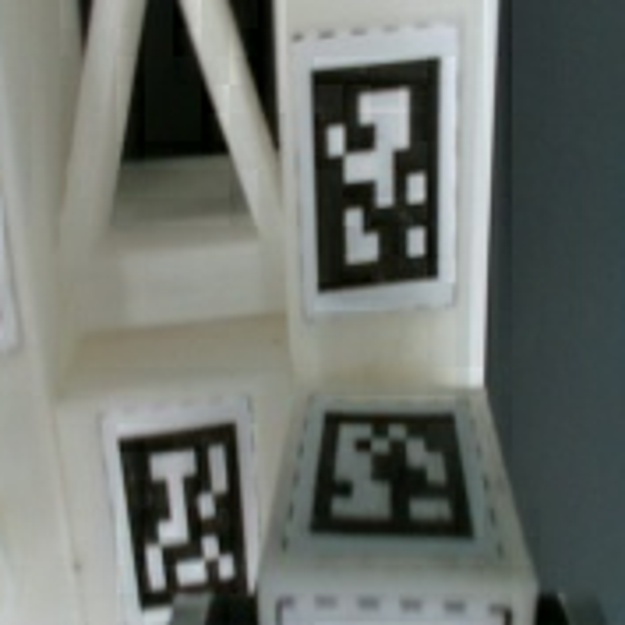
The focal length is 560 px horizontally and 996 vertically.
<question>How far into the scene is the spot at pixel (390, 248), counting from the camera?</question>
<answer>0.092 m.</answer>
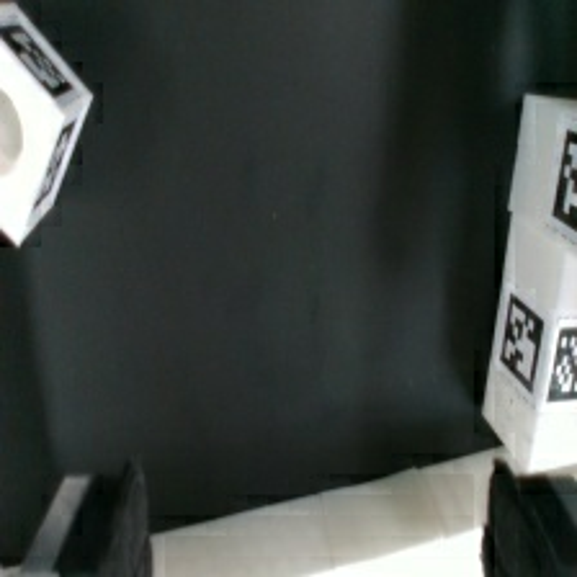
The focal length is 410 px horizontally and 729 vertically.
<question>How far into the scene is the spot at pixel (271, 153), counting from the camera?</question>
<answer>0.174 m.</answer>
